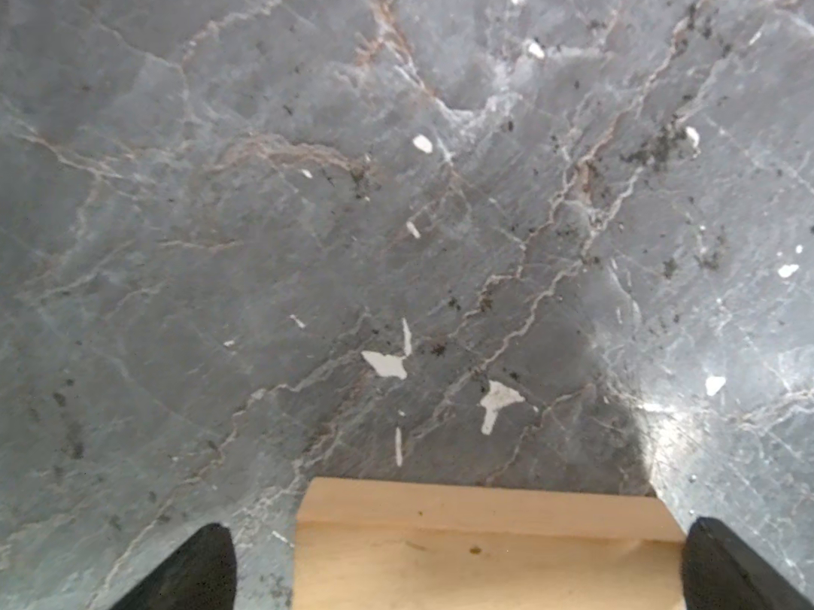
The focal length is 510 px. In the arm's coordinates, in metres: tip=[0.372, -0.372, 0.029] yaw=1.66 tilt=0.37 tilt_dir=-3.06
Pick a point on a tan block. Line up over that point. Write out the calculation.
Tan block: at (485, 574)
Where the gripper would land: (454, 560)
Offset right in the image ≈ 0.006 m
Offset up in the image ≈ -0.002 m
Image right, in the arm's axes = (cos(yaw), sin(yaw)) = (cos(1.66), sin(1.66)) = (-0.089, 0.996)
Image up, in the arm's axes = (-sin(yaw), cos(yaw)) = (-0.996, -0.089)
Move = offset right · image right + offset up · image up = 0.006 · (-0.089, 0.996) + (-0.002) · (-0.996, -0.089) = (0.001, 0.006) m
New position = tip + move = (0.372, -0.372) + (0.001, 0.006) = (0.373, -0.366) m
Length of the move = √(0.001² + 0.006²) = 0.006 m
Lined up before moving (within 0.02 m)? 0.006 < 0.02, so yes
